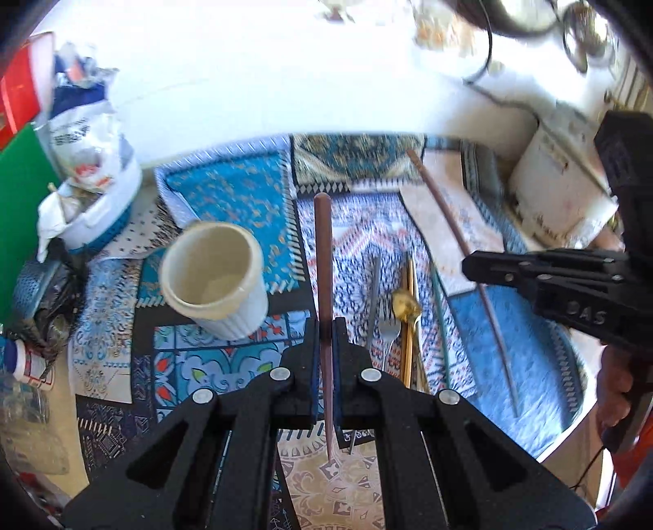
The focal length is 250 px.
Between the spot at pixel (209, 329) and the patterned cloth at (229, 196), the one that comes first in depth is the spot at pixel (209, 329).
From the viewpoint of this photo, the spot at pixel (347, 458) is 191 mm away.
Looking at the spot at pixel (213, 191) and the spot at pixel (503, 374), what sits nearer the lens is the spot at pixel (503, 374).
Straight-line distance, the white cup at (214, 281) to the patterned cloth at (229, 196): 172 mm.
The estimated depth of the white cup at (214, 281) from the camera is 245 mm.
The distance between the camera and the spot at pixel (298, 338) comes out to 259 mm.
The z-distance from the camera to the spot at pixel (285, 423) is 66 mm.
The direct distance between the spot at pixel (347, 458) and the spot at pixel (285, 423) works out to 192 mm.
